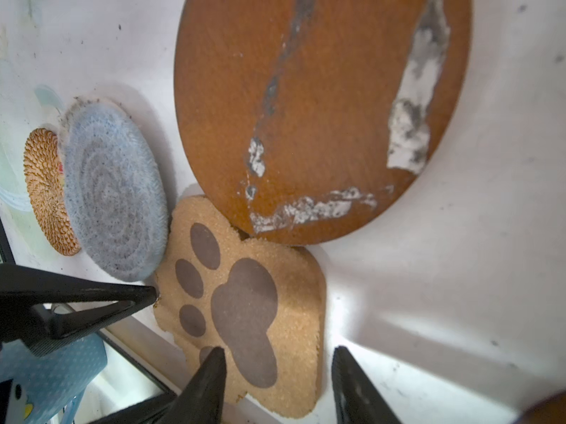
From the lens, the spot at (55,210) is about 0.218 m away.
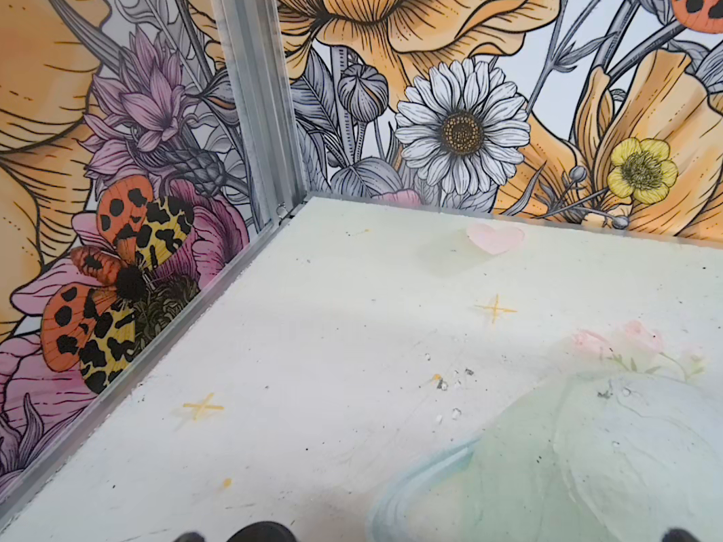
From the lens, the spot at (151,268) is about 0.393 m away.
